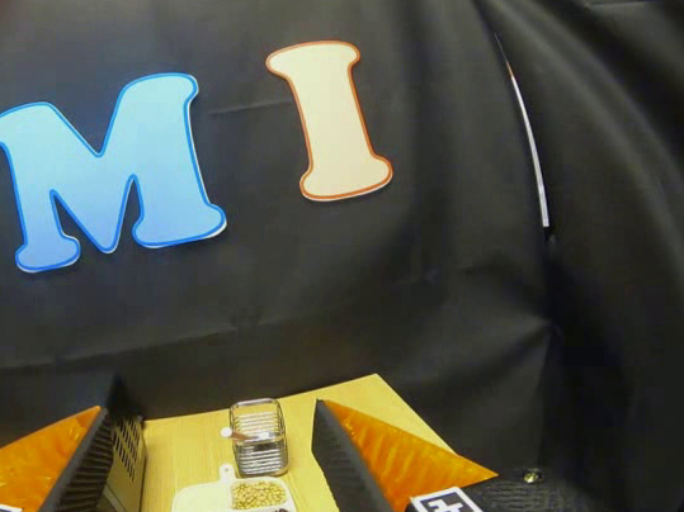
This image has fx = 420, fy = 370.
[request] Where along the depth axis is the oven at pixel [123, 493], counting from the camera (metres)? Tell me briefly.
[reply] That's 0.339 m.
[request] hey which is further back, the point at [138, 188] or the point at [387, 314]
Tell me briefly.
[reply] Probably the point at [387, 314].
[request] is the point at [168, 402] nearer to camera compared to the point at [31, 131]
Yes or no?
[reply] No
